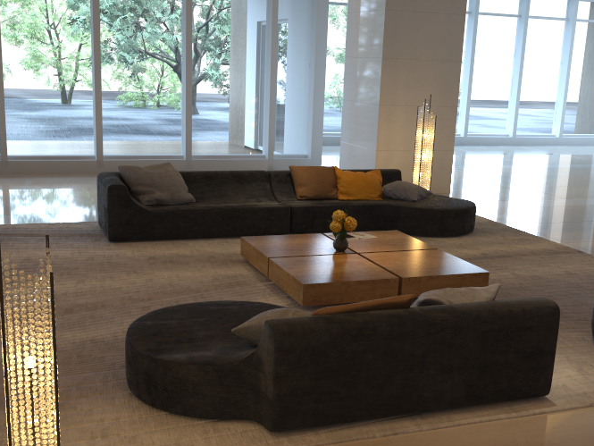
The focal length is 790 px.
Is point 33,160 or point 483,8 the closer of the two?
point 33,160

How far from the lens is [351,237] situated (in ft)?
24.0

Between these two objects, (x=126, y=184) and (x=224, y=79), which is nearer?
(x=126, y=184)

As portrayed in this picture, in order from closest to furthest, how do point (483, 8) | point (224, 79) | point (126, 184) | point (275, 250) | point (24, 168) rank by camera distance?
point (275, 250) → point (126, 184) → point (24, 168) → point (224, 79) → point (483, 8)

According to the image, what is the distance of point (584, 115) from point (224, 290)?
16308mm

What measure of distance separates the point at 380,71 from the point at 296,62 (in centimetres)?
267

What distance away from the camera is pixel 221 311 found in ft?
15.5

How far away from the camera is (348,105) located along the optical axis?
11911 millimetres

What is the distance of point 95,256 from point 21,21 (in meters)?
5.90

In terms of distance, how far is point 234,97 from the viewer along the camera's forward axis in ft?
42.6

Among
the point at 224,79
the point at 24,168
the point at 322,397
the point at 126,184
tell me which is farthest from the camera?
the point at 224,79

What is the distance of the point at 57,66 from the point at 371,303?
30.3 ft

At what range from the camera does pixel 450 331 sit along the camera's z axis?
4062 millimetres

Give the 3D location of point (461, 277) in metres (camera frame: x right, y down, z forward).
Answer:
(1.30, 0.43, 6.25)

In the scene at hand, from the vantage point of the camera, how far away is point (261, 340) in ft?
12.8

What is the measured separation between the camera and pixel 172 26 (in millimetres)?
12417

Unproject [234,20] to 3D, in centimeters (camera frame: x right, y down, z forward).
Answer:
(-99, -320, 1273)

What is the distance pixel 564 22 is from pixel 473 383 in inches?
678

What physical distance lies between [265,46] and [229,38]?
24.4 inches

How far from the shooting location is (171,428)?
3.90 metres

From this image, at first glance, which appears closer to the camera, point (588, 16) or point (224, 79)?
point (224, 79)

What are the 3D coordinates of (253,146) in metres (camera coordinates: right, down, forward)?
(-0.73, -1.27, 13.26)

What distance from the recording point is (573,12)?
63.0 feet
